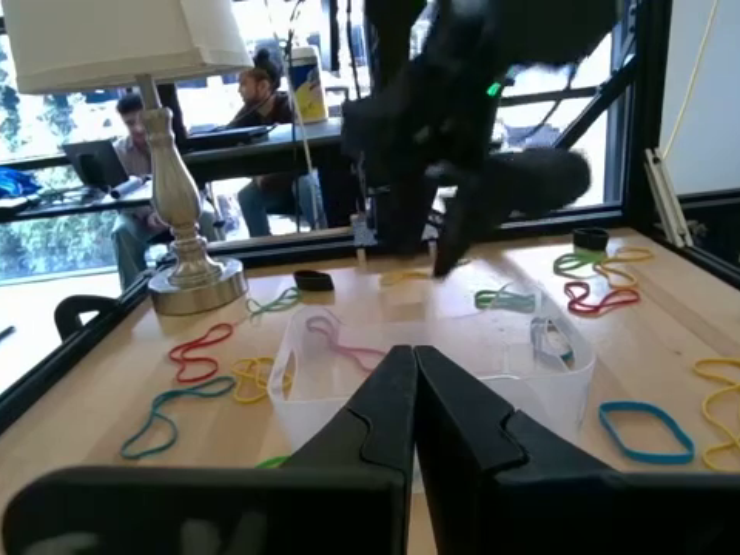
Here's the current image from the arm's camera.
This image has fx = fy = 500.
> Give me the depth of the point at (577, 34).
Around 23.5cm.
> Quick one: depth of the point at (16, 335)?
Around 254.4cm.
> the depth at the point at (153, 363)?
Around 51.6cm.
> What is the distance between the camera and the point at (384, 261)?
Around 73.0cm.
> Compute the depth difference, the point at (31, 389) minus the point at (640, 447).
Around 15.0cm.
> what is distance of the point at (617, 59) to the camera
Around 64.6cm.
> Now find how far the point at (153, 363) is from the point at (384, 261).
Around 34.5cm.
